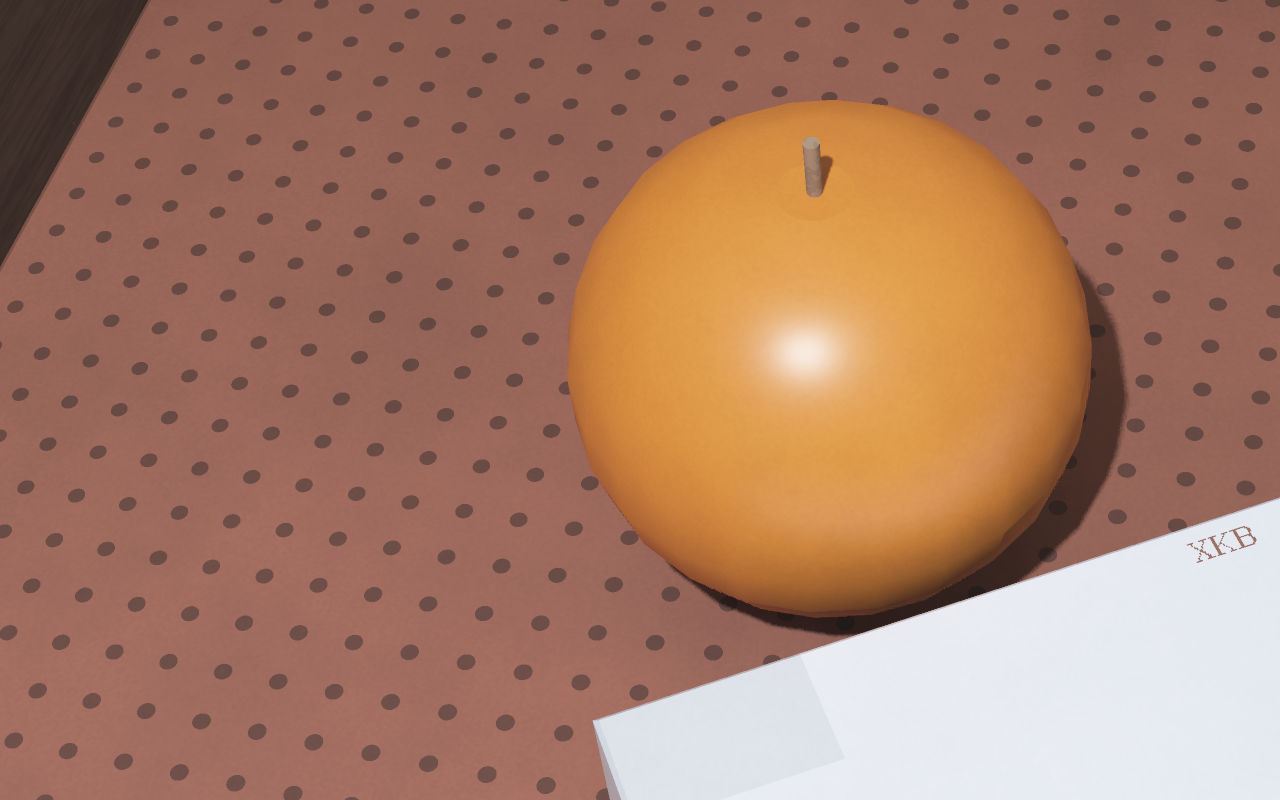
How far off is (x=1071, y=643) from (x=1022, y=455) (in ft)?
0.098

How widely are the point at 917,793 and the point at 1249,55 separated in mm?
200

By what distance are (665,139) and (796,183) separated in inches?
4.70

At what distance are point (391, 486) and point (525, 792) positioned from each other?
0.224 ft

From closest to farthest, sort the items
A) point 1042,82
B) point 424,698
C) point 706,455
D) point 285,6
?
point 706,455
point 424,698
point 1042,82
point 285,6

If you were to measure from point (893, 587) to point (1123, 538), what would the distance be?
56 mm

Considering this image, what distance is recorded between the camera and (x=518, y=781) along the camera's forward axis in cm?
42.3

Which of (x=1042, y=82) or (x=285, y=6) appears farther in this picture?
(x=285, y=6)

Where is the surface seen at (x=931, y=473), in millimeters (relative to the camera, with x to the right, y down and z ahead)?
(42, 11, 387)

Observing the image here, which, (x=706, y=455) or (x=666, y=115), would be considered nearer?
(x=706, y=455)

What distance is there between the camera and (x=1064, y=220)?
48.7cm

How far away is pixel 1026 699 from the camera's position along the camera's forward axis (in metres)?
0.379

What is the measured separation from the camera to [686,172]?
405mm

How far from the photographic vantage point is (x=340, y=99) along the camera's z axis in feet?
1.732

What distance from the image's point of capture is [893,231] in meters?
0.389

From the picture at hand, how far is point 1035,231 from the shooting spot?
0.402m

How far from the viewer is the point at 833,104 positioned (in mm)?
413

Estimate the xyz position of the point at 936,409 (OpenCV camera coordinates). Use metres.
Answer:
(0.043, 0.001, 0.384)

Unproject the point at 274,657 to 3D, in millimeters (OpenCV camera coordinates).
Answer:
(-61, 43, 444)

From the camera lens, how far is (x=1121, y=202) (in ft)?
1.603

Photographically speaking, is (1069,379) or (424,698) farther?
(424,698)

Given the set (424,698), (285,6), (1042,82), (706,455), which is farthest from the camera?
(285,6)
